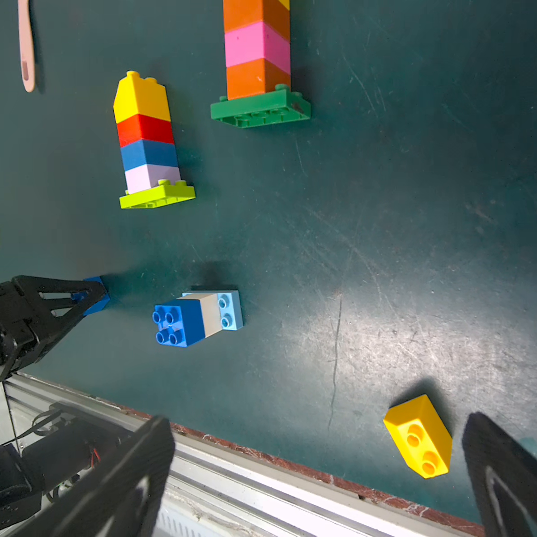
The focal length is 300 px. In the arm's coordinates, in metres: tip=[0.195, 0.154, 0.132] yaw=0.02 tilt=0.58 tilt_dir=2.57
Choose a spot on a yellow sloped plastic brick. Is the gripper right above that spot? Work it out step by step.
Yellow sloped plastic brick: at (419, 433)
Spot straight below the gripper: (402, 319)
Gap right in the picture ≈ 0.019 m
Gap up in the picture ≈ -0.054 m
Picture right, in the arm's axes = (cos(yaw), sin(yaw)) = (cos(0.02), sin(0.02)) = (1.000, 0.020)
Picture up, in the arm's axes = (-sin(yaw), cos(yaw)) = (-0.020, 1.000)
Move = gap right · picture right + gap up · picture up = 0.019 · (1.000, 0.020) + (-0.054) · (-0.020, 1.000) = (0.020, -0.054) m
New position = tip + move = (0.195, 0.154) + (0.020, -0.054) = (0.215, 0.100) m
Distance to move = √(0.020² + (-0.054)²) = 0.058 m
Lined up (within 0.02 m)? 0.058 ≥ 0.02, so no
